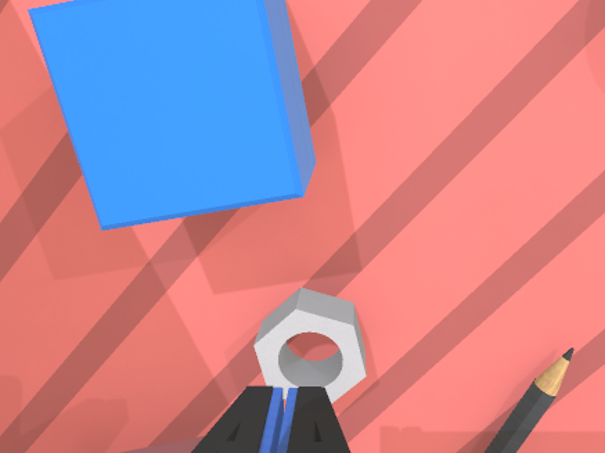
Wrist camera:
Input: How far past the fingertips, in the pointing direction, is the pencil at x=518, y=425?
Output: 7.8cm forward.
Input: Is the nut at x=320, y=319 within a radius of 6cm around the gripper fingertips? Answer yes or no.
Output: no
Input: Work out how much the end effector should move sideways and vertically to point at the cube at x=179, y=100.
Output: That's 2.6cm to the left and 4.7cm up.
Input: To line the hand up with the pencil at x=518, y=425, how far left or right, and how far up or down?
Output: Slide 6.9cm to the right and 6.5cm down.
Input: Identify whether point x=447, y=141 is left or right of the gripper in the image.
Output: I'm going with right.
